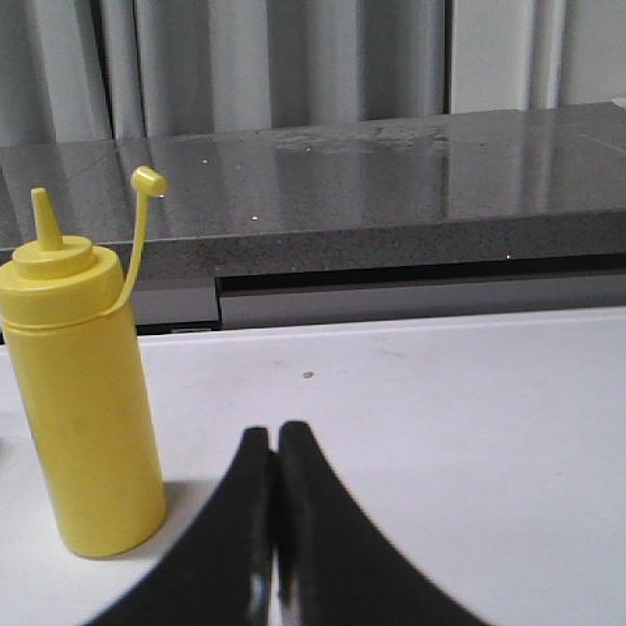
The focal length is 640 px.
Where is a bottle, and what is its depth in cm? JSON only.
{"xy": [65, 313], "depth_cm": 30.0}
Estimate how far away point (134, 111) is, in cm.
114.3
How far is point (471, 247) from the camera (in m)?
0.567
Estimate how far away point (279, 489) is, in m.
0.090
